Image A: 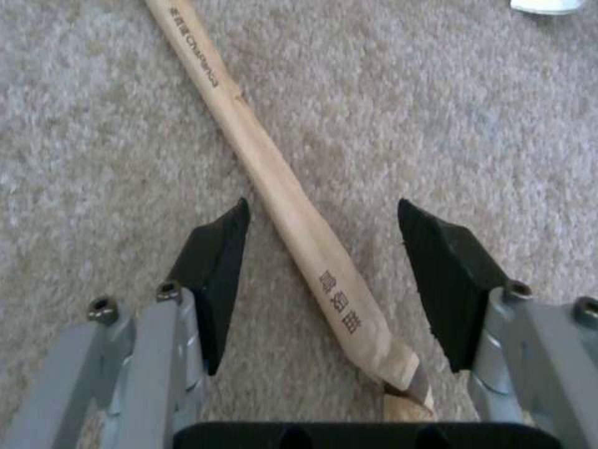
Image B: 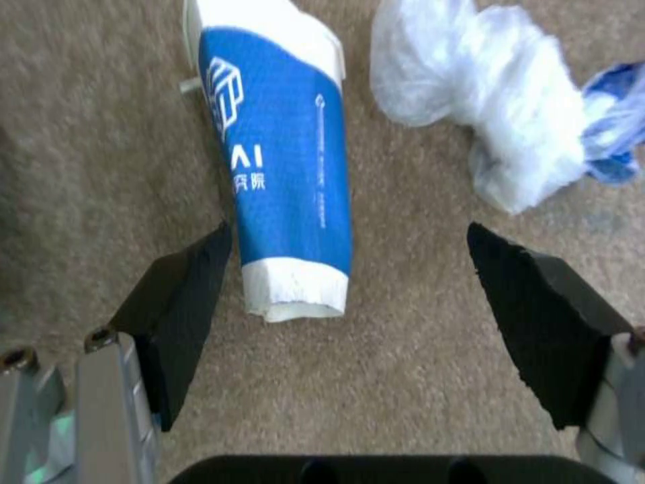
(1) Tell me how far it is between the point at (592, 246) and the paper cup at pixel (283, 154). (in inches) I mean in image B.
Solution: 8.1
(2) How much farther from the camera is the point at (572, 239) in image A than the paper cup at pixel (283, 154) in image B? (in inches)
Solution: 1.0
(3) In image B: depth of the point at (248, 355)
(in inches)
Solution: 7.9
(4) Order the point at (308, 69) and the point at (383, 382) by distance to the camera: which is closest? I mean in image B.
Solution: point at (308, 69)
